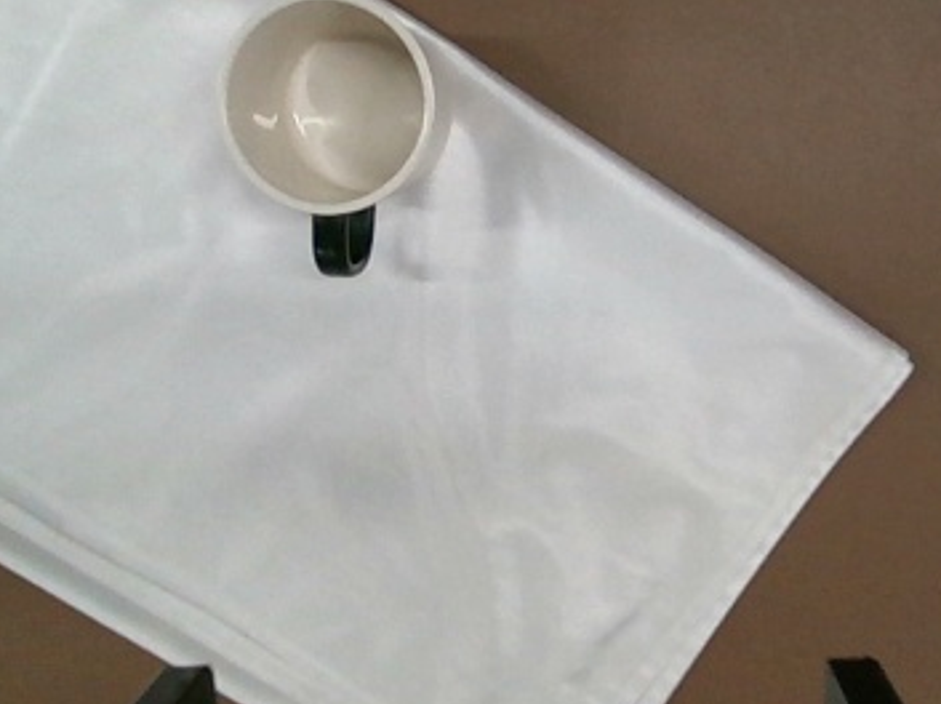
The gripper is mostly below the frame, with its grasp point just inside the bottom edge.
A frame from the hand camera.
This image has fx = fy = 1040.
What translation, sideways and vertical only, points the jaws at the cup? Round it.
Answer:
Correction is 12 cm to the left and 12 cm up.
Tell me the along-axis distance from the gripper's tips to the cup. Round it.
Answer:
Around 37 cm to go.
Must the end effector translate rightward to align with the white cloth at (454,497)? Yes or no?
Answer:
no
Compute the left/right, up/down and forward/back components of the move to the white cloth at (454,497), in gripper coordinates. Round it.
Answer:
Using the gripper's own axes, the move from the fingertips to the white cloth at (454,497) is 6 cm to the left, 9 cm down and 37 cm forward.
